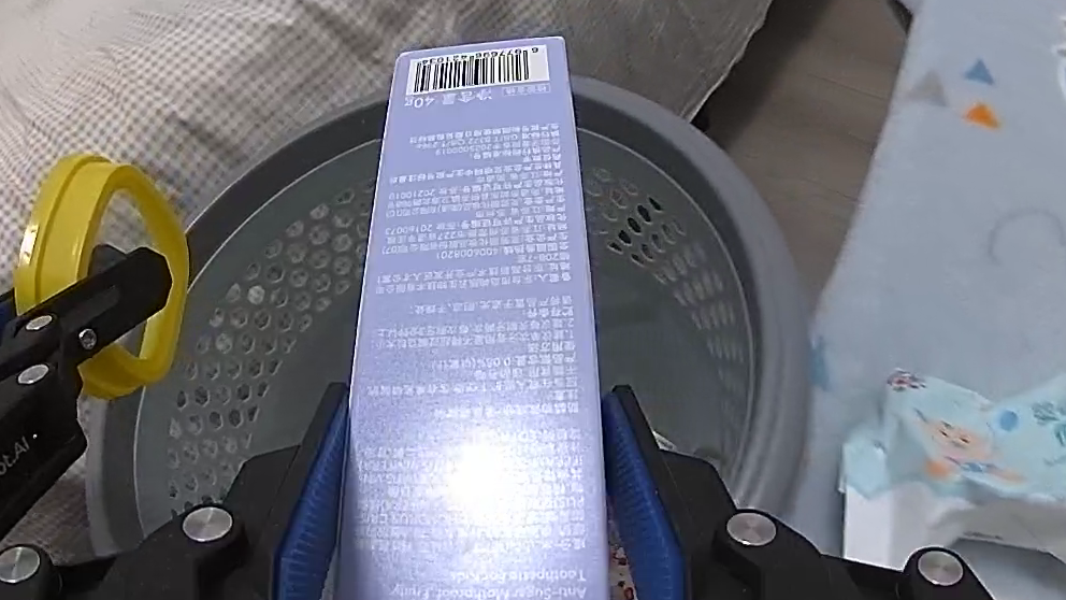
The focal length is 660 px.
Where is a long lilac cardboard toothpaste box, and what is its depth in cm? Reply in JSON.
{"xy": [470, 551], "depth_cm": 9.3}
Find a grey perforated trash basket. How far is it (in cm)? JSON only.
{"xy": [696, 294], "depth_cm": 25.1}
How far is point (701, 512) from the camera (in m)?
0.08
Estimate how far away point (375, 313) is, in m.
0.12
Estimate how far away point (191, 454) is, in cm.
26.6
